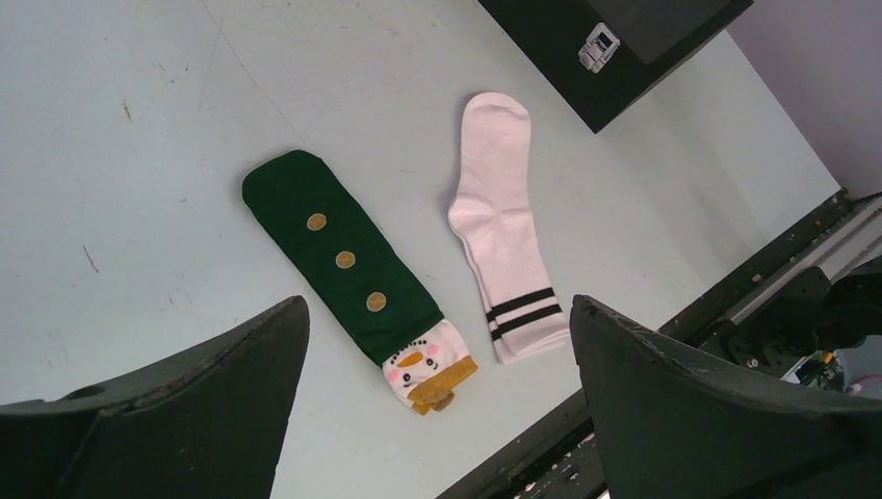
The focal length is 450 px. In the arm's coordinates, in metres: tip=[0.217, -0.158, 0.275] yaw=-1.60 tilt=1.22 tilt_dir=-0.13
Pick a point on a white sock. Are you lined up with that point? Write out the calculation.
White sock: at (491, 215)
Where the gripper would land, going straight down: (363, 364)
Offset right in the image ≈ 0.123 m
Offset up in the image ≈ 0.149 m
Image right, in the arm's axes = (cos(yaw), sin(yaw)) = (cos(-1.60), sin(-1.60)) = (-0.029, -1.000)
Image up, in the arm's axes = (-sin(yaw), cos(yaw)) = (1.000, -0.029)
Move = offset right * image right + offset up * image up = 0.123 * (-0.029, -1.000) + 0.149 * (1.000, -0.029) = (0.145, -0.127) m
New position = tip + move = (0.217, -0.158) + (0.145, -0.127) = (0.362, -0.285) m
Length of the move = sqrt(0.145^2 + (-0.127)^2) = 0.193 m
Lined up (within 0.02 m)? 0.193 >= 0.02, so no
